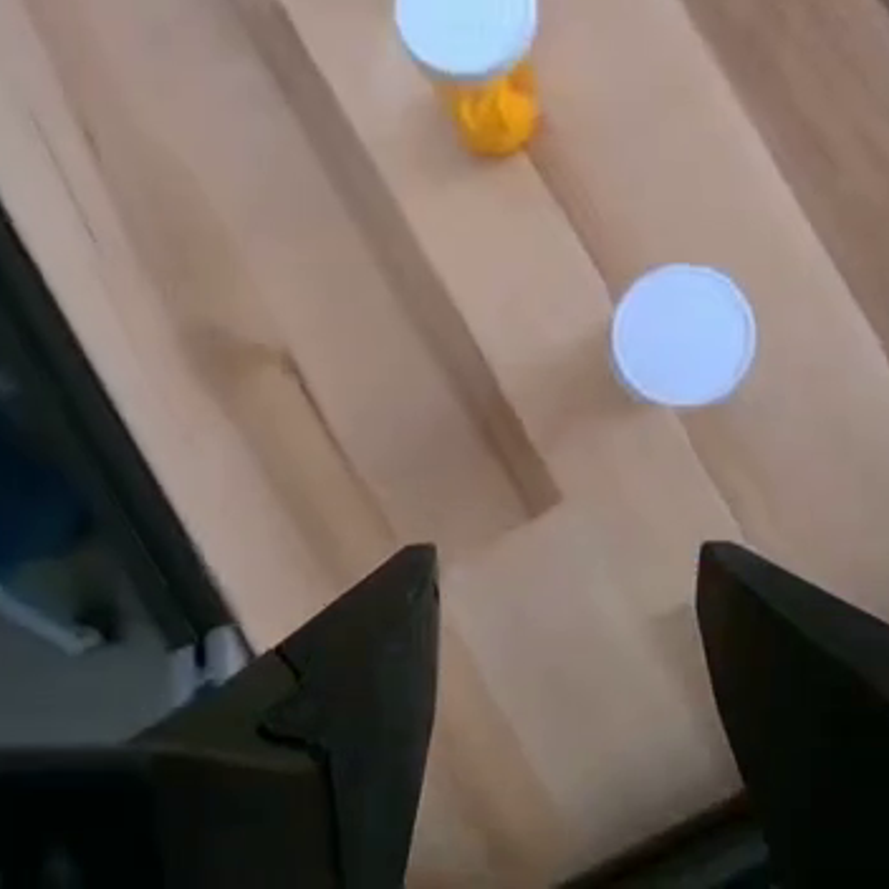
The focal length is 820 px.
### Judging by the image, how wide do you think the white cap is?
0.025 m

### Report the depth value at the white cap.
0.148 m

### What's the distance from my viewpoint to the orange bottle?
0.150 m

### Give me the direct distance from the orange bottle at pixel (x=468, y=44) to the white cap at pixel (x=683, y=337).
0.067 m

